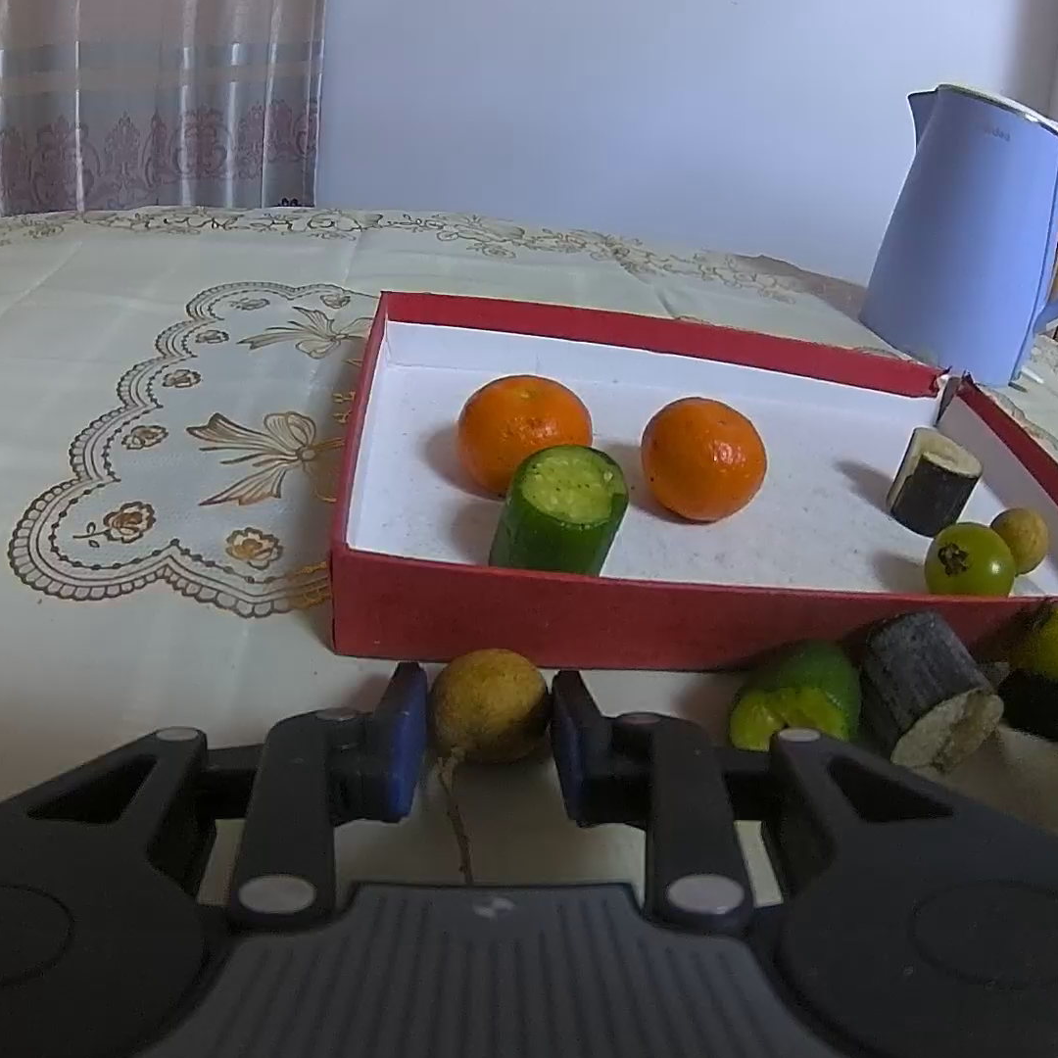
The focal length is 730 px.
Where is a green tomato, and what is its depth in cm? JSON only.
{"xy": [967, 559], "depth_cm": 21.2}
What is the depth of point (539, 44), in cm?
102.0
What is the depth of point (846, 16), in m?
0.828
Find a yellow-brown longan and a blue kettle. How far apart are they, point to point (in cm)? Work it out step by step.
Yellow-brown longan: at (490, 703), depth: about 14.5 cm
Blue kettle: at (994, 241), depth: about 44.3 cm
Offset across the image: about 46.4 cm
Depth offset = 44.3 - 14.5 = 29.8 cm
Total distance = sqrt(offset across the image^2 + depth offset^2) = sqrt(46.4^2 + 29.8^2) = 55.1 cm
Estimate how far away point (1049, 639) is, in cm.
17.1
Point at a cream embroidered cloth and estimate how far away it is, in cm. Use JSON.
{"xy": [24, 437], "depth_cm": 24.5}
